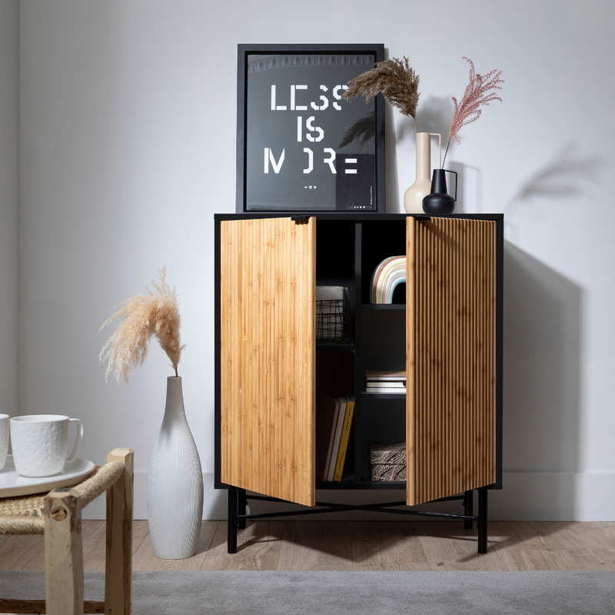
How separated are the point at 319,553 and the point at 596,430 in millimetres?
1308

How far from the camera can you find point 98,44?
241cm

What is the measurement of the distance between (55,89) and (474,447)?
2239mm

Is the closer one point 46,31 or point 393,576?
point 393,576

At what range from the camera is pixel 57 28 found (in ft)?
7.88

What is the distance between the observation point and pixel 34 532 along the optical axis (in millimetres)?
905

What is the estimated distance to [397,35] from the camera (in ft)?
7.86

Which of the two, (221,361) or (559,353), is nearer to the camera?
(221,361)

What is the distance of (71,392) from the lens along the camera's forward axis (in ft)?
8.00

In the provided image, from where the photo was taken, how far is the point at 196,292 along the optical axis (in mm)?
2432

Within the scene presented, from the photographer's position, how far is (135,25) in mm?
2406

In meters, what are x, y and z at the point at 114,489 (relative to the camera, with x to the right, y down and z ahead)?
(-0.40, 0.37, 1.16)

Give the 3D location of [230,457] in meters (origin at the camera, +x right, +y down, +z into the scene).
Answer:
(-0.28, 0.54, 2.03)

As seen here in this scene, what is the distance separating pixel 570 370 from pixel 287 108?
1.65m

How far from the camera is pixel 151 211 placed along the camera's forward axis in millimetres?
2428

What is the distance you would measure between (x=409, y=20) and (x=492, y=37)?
36cm

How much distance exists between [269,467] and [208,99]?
1.55 m

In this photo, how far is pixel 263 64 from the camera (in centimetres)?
238

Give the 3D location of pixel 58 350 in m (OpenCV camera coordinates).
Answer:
(-1.08, 0.19, 2.43)

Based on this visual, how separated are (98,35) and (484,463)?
234 cm
